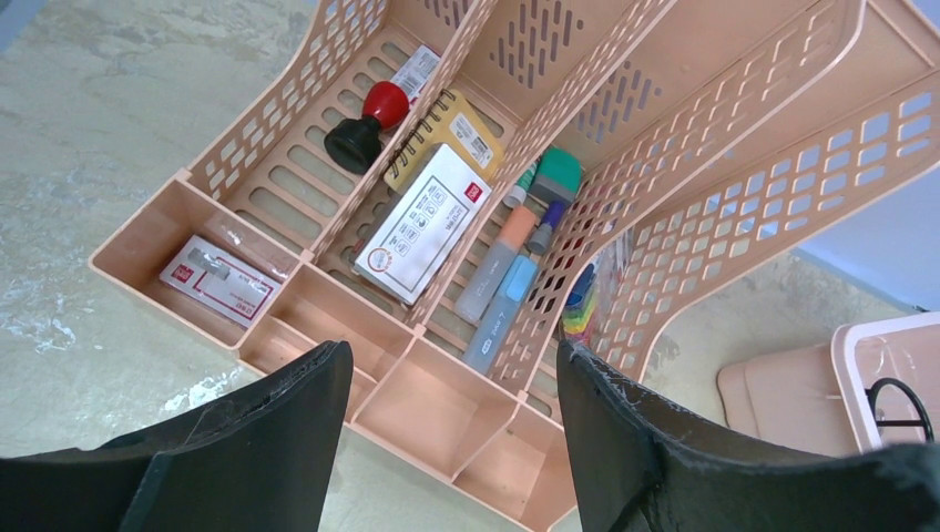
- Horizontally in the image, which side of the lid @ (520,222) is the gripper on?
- left
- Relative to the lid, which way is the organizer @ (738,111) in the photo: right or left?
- right
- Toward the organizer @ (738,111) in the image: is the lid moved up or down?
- up
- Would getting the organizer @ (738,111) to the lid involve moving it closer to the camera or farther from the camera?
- farther
